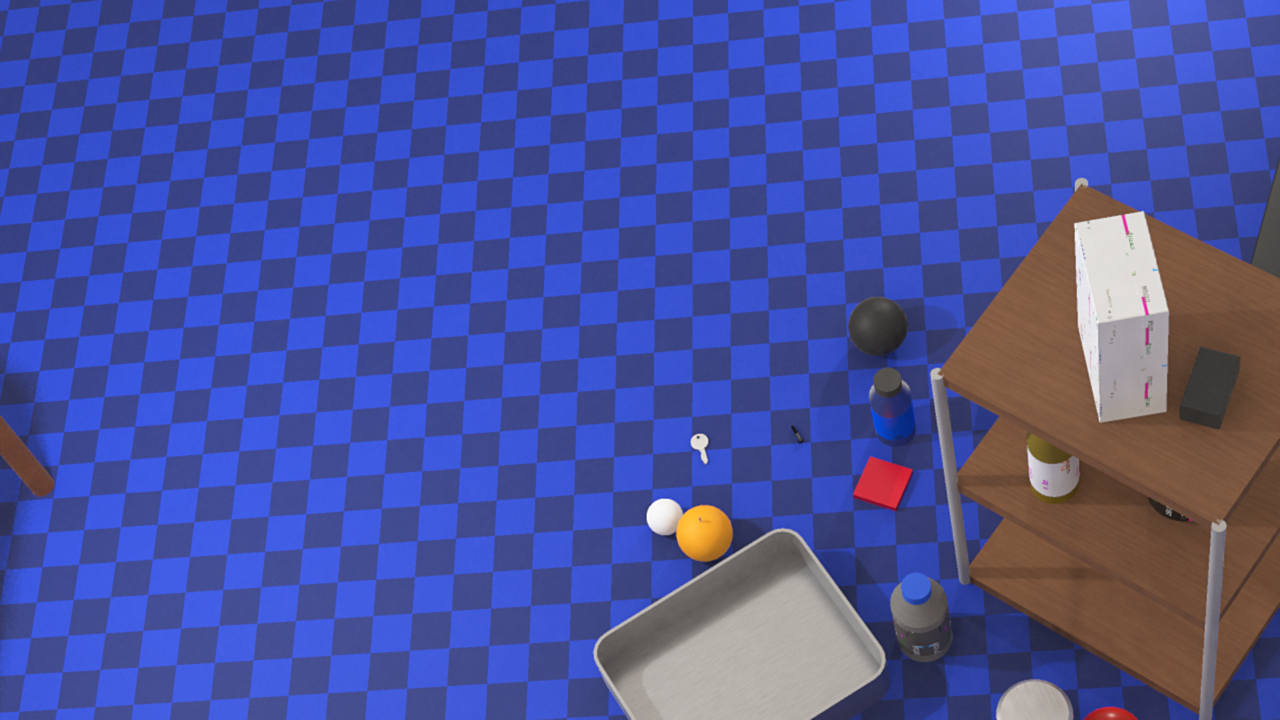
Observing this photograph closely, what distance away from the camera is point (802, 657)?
97.81 inches

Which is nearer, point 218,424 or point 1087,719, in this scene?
point 1087,719

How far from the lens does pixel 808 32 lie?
291.6 centimetres

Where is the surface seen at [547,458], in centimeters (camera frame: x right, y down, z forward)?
(-10.5, 11.2, 266.8)

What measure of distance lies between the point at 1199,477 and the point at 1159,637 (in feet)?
1.371

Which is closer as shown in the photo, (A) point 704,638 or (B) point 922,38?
(A) point 704,638

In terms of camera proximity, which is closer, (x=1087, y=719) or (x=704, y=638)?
(x=1087, y=719)

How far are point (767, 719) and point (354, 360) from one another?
685 millimetres

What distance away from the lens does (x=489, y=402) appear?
2720mm

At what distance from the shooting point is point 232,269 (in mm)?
2885

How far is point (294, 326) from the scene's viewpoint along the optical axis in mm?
2825

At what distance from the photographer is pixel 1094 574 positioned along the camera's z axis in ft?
8.069

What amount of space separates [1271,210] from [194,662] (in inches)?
51.52

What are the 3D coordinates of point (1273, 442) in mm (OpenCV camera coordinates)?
(550, 72, 2043)

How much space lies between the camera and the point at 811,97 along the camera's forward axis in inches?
112.76

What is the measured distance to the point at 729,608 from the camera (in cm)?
252.9

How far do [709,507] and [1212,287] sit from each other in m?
0.646
